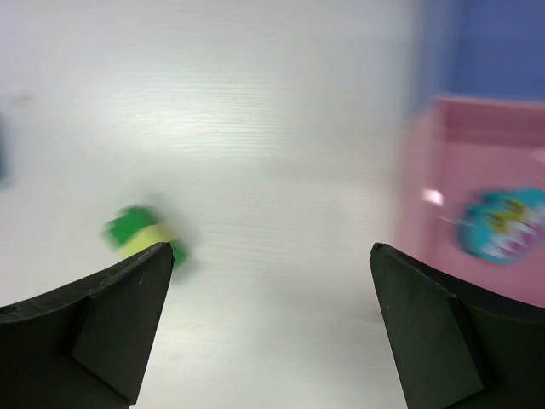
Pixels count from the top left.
> What's the distance to point x=292, y=299 from the camera position (millimeters)?
283 mm
> More than 600 mm between the camera and point x=83, y=178?
no
> what's the real distance point x=60, y=216 to point x=283, y=328
I need it in millimeters.
222 mm
> Next, the distance between point x=403, y=204 and point x=83, y=178. I need it in millimeters.
275 mm
> Camera-to-point x=15, y=153 range (millimeters)?
303 mm
> what depth is point x=403, y=204 at
I need it in millimeters.
264 mm
> Which is nearest the camera out of point x=283, y=328 and point x=540, y=199?
point x=540, y=199
> How far apart, point to point, are point x=292, y=299 and point x=540, y=199 (millimeters)?
194 mm
